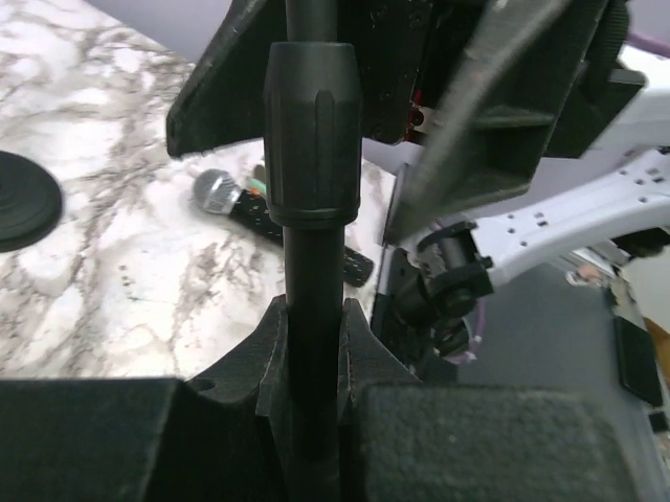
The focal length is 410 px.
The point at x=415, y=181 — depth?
3.3in
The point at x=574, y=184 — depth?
27.1in
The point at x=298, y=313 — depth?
4.5in
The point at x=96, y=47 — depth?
21.7in
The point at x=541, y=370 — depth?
23.7in
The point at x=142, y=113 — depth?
20.7in
